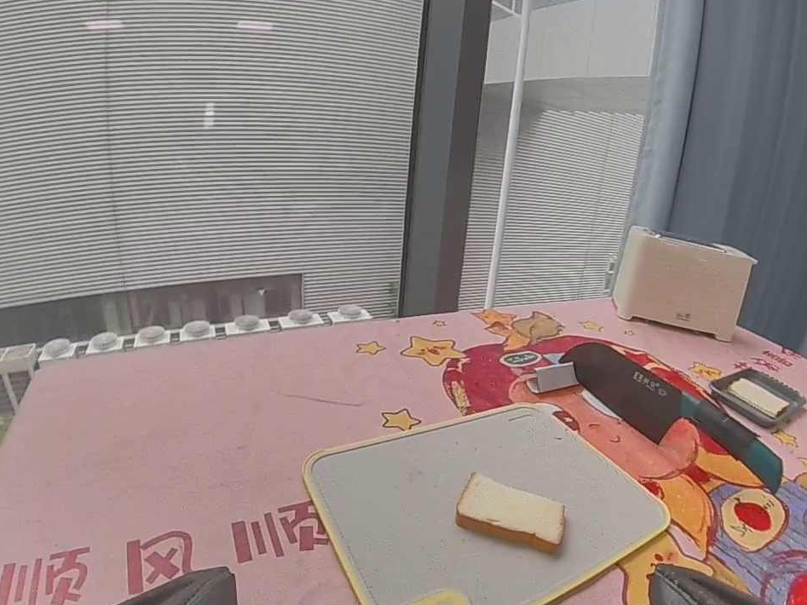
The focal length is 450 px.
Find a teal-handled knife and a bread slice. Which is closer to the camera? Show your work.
Teal-handled knife: at (651, 404), depth ~ 43.1 cm
Bread slice: at (492, 509), depth ~ 31.2 cm
Depths: 31.2 < 43.1
Answer: bread slice
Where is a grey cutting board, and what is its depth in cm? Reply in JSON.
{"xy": [384, 495], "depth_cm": 33.1}
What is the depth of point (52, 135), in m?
0.62
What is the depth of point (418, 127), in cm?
94.0
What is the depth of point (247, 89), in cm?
76.3
